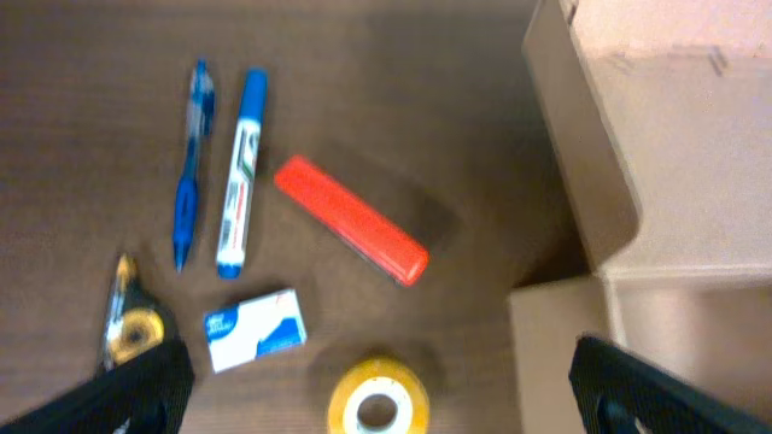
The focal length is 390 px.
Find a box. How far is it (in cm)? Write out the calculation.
Position in the image: (256, 329)
Edges: (208, 344), (300, 314)
Span in pixels = √((300 − 208)² + (344 − 314)²) = 97 px
Physical span ≈ 5.4 cm
Distance = focal length × physical span ÷ span in pixels = 390 × 5.4 ÷ 97 = 21.7 cm
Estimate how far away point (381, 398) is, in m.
0.232
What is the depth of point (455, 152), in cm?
27.6
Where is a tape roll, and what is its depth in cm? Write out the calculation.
Position in the image: (379, 377)
Edges: (332, 396), (426, 396)
Span in pixels = 426 − 332 = 94 px
Physical span ≈ 5.2 cm
Distance = focal length × physical span ÷ span in pixels = 390 × 5.2 ÷ 94 = 21.6 cm
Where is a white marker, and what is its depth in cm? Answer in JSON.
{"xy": [232, 251], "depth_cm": 23.3}
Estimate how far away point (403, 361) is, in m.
0.239
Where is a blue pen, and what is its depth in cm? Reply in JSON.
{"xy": [202, 88], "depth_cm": 26.5}
